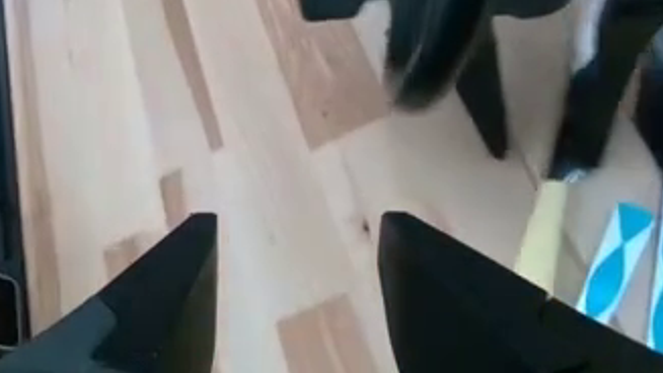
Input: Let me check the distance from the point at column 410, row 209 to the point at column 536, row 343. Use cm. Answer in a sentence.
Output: A string stretched from the point at column 410, row 209 to the point at column 536, row 343 would measure 24.7 cm.
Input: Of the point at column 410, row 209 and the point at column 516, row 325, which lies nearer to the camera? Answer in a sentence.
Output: For the point at column 410, row 209 versus the point at column 516, row 325, closer to the camera is the point at column 516, row 325.
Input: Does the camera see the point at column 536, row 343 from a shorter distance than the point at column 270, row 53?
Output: yep
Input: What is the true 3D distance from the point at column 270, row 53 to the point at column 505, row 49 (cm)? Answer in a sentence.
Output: A straight line from the point at column 270, row 53 to the point at column 505, row 49 would be 12.7 cm long.
